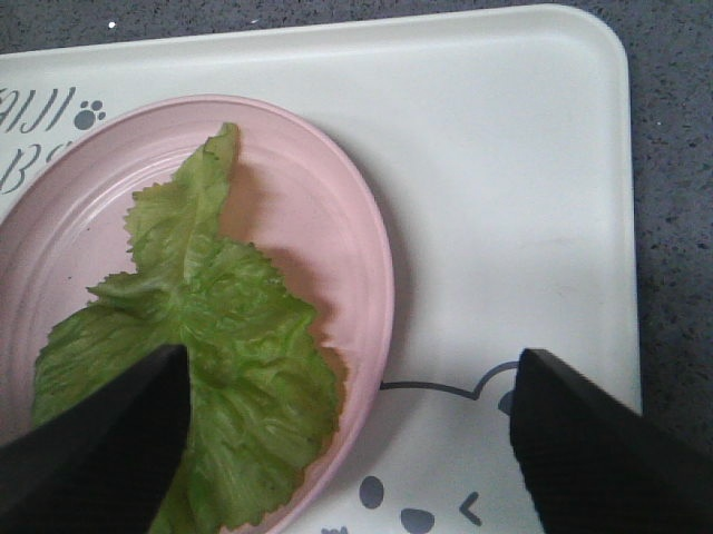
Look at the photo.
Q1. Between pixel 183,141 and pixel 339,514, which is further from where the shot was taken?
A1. Pixel 183,141.

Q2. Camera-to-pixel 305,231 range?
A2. 23.7 cm.

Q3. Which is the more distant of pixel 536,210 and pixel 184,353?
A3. Pixel 536,210.

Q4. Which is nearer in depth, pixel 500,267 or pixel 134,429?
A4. Pixel 134,429.

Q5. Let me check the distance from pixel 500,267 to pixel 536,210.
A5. 2.7 cm.

